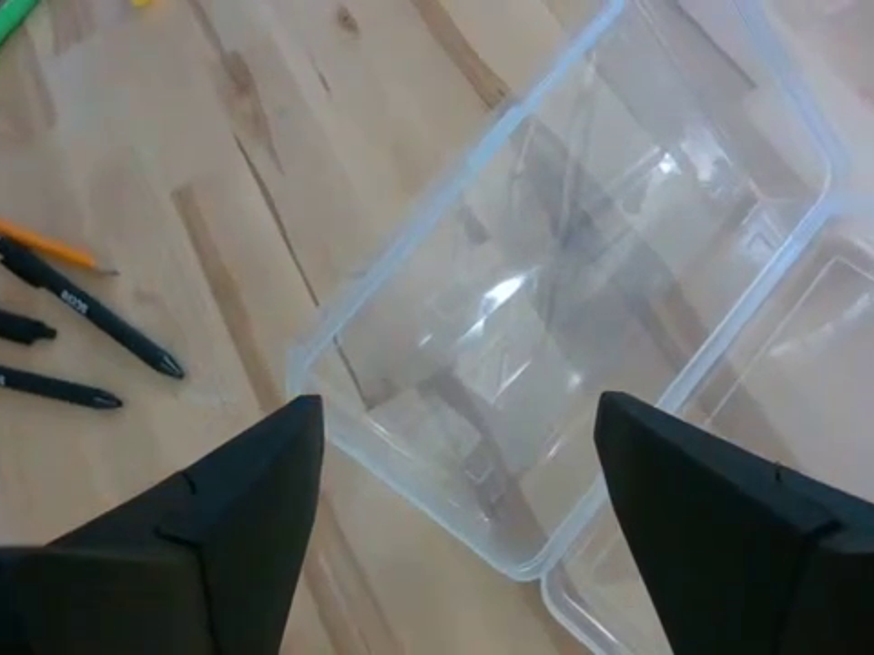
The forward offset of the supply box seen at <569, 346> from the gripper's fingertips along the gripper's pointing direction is 14.8 cm.
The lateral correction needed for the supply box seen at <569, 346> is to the right.
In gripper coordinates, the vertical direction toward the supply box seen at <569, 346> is down.
